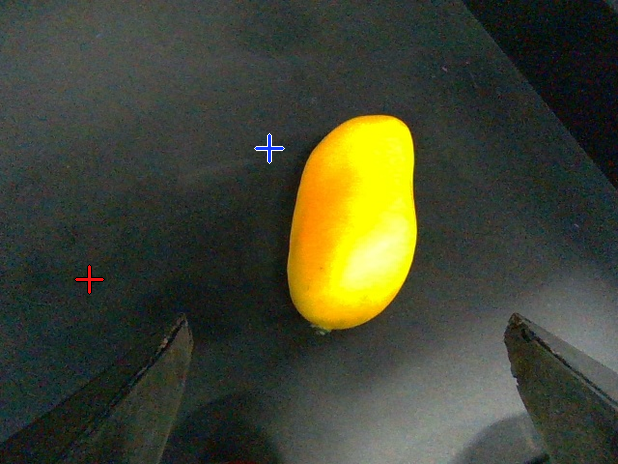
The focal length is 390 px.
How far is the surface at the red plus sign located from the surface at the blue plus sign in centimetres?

12.8 cm

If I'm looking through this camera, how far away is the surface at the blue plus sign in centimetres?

24.0 cm

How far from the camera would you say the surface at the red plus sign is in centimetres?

21.0 cm

